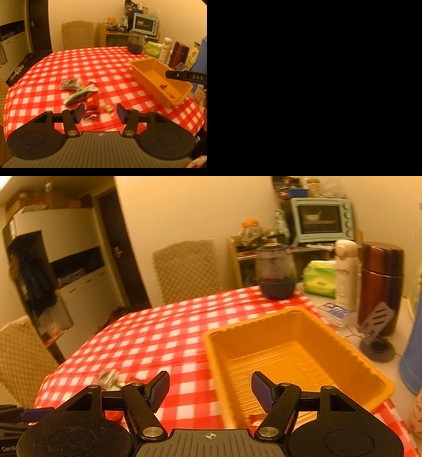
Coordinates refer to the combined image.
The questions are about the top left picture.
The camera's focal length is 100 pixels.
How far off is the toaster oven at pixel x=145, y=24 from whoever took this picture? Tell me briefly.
Maybe 114.0 cm.
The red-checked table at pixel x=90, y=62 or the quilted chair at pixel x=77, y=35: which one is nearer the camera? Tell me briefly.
The red-checked table is nearer the lens.
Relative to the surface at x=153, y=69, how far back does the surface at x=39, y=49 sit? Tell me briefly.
Around 210.0 cm, I think.
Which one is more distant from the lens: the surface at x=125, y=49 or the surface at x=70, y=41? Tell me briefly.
Probably the surface at x=70, y=41.
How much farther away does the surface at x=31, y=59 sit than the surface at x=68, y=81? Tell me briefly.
Estimated 191.4 cm.
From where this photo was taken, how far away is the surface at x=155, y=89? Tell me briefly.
Approximately 29.7 cm.
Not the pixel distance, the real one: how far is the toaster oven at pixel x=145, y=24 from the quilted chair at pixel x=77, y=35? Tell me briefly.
Around 100.0 cm, point to point.
